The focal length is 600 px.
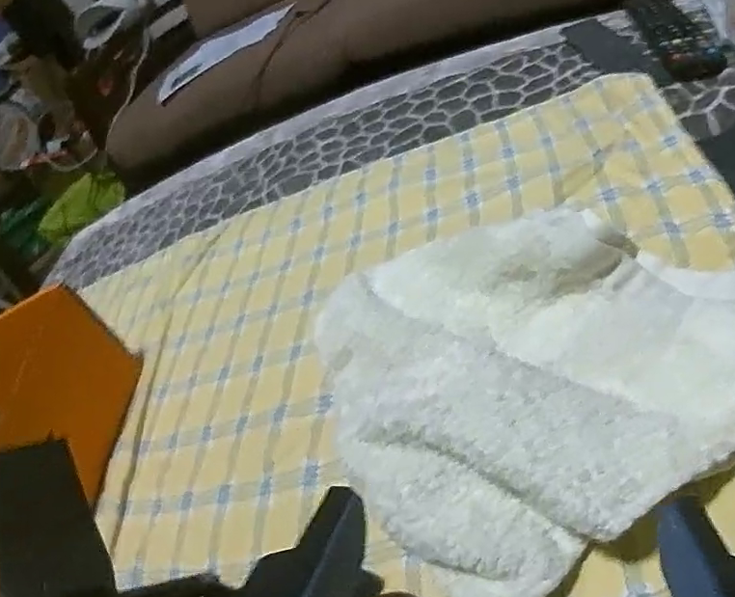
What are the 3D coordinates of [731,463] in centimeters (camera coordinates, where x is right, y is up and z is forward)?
(12.7, -5.9, 17.6)

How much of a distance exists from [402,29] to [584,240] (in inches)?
33.99

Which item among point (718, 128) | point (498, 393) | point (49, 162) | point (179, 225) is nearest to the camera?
point (498, 393)

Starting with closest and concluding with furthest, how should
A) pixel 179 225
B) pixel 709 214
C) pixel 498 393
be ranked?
pixel 498 393 → pixel 709 214 → pixel 179 225

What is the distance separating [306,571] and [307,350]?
269 mm

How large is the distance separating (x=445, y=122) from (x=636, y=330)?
30.1 cm

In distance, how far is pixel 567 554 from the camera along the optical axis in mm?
189

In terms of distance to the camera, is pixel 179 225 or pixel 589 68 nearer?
pixel 589 68

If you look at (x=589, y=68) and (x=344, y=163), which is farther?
(x=344, y=163)

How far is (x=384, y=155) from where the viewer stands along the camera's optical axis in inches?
19.53

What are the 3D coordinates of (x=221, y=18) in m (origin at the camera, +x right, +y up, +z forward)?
(-0.456, 0.794, 1.545)

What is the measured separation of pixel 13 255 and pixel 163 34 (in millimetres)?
737

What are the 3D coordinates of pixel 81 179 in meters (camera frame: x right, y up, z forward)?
(-0.756, 0.309, 1.397)

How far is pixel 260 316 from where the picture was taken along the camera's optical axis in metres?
0.41

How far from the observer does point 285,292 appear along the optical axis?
413 millimetres

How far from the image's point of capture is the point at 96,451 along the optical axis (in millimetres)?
368

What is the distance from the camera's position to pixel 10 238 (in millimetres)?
1666

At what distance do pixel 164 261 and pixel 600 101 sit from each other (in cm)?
40.9

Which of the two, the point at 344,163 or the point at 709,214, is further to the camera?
the point at 344,163

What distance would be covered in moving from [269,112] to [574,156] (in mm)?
869

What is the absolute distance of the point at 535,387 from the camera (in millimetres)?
212

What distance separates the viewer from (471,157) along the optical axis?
0.42 m

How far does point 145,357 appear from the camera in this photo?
1.450 ft
